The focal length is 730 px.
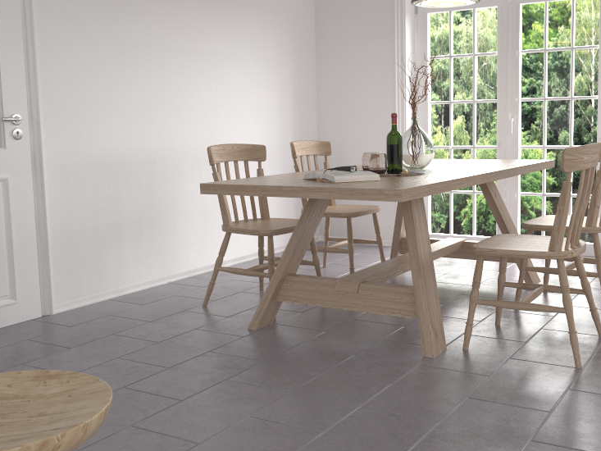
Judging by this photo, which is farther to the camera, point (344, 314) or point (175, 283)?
point (175, 283)

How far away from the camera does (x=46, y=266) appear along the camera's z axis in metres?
4.03

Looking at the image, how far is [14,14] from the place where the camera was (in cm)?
378

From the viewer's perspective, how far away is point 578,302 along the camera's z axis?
394cm

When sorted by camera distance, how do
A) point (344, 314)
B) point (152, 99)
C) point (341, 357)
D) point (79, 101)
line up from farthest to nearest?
point (152, 99) → point (79, 101) → point (344, 314) → point (341, 357)

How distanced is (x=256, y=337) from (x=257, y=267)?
0.62m

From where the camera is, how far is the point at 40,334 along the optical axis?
3670mm

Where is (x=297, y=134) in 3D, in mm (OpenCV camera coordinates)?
(-25, -744, 5966)

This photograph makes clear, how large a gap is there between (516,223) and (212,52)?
2612 mm

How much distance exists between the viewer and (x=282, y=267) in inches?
143

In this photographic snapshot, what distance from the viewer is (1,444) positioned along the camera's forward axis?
126 centimetres

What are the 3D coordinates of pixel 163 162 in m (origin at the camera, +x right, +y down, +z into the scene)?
(-0.87, -0.40, 4.71)

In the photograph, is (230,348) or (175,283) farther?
(175,283)

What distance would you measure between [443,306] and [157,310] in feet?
5.17

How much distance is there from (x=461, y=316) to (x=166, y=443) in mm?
1880

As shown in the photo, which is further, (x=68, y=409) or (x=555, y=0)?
(x=555, y=0)

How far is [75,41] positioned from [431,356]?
8.52 feet

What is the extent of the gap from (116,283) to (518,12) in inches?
136

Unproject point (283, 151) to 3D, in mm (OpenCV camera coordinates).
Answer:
(-135, -592, 5812)

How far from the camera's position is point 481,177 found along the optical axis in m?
3.48

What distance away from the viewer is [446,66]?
18.8 ft

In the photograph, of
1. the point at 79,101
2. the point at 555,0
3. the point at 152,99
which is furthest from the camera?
the point at 555,0

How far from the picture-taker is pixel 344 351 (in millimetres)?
3225
